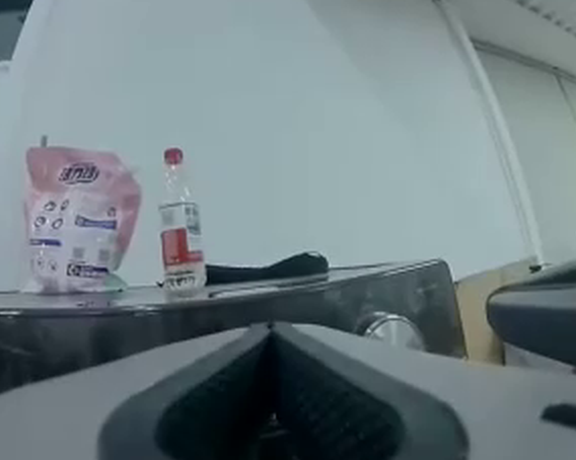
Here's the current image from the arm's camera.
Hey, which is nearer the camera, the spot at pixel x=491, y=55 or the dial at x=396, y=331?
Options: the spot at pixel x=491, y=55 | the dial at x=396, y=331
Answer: the dial at x=396, y=331
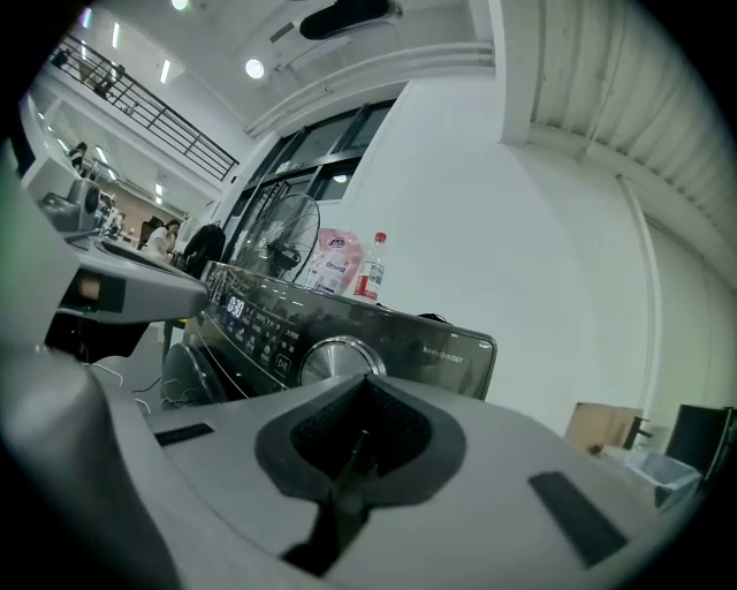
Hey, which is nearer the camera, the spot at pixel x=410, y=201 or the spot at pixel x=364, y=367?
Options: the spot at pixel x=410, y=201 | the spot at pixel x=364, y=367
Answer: the spot at pixel x=364, y=367
